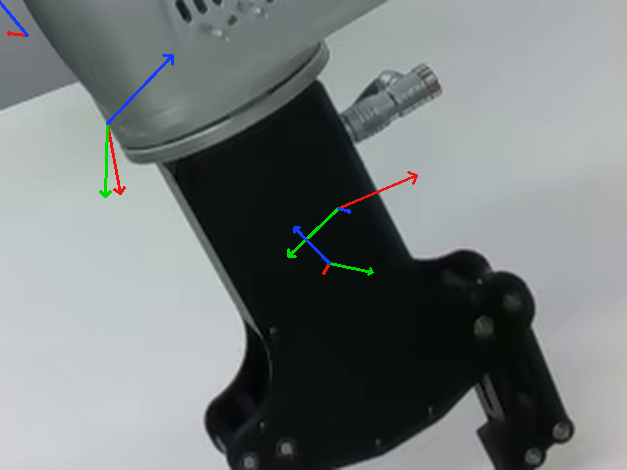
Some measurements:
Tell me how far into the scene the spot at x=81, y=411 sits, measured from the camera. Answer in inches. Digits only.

19.6

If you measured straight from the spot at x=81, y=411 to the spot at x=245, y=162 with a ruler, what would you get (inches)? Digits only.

8.7

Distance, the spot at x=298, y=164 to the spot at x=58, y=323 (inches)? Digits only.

10.2

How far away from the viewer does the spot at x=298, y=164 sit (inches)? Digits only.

12.1

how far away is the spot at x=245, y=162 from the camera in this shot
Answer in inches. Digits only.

11.9

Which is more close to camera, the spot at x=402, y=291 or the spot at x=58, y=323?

spot at x=402, y=291

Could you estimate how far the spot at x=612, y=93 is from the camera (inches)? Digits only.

22.2

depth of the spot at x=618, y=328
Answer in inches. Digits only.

18.1

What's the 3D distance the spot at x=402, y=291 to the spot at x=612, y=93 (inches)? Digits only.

10.3

